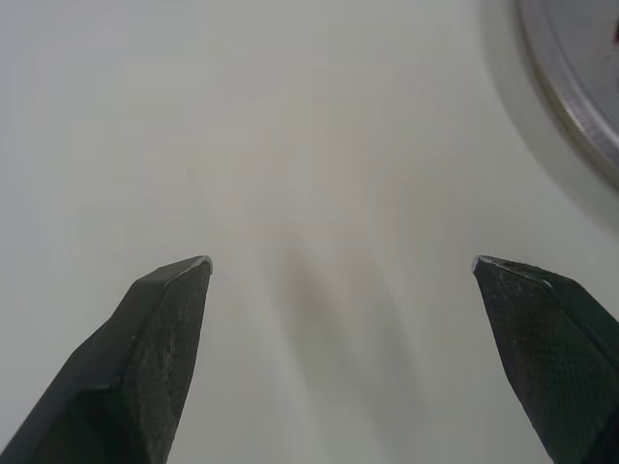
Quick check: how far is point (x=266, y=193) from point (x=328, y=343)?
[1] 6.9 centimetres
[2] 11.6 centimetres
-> [1]
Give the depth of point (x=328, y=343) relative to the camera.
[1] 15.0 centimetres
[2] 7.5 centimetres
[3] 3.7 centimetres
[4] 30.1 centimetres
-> [1]
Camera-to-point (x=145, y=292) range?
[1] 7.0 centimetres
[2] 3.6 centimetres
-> [1]
